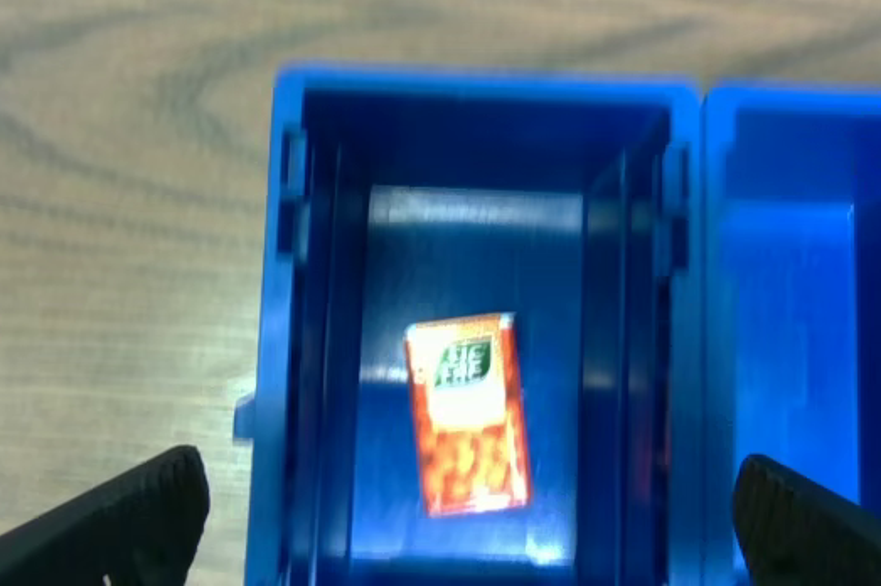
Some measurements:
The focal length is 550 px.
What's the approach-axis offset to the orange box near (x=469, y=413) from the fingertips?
Still 65 mm.
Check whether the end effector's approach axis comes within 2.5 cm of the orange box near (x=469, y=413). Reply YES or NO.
NO.
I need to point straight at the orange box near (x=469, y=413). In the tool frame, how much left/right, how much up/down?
The gripper should go 1 mm left and 38 mm down.
